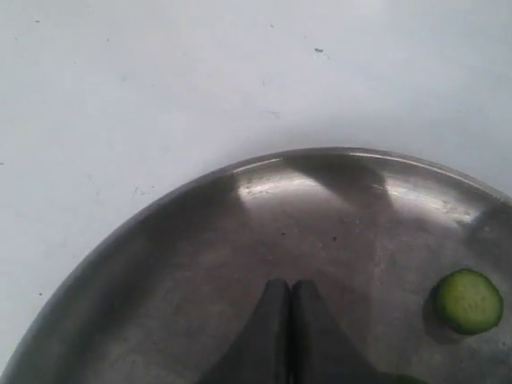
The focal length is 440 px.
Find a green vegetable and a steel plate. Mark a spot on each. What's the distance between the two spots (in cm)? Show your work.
Green vegetable: at (468, 302), depth ≈ 18.0 cm
Steel plate: at (371, 224), depth ≈ 20.0 cm
Difference across the image ≈ 4.6 cm
Depth difference = 20.0 − 18.0 = 2.0 cm
Straight-line distance = √(difference across the image² + depth difference²) = √(4.6² + 2.0²) = 5.0 cm
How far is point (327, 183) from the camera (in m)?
0.207
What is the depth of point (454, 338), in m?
0.183
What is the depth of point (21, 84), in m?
0.213
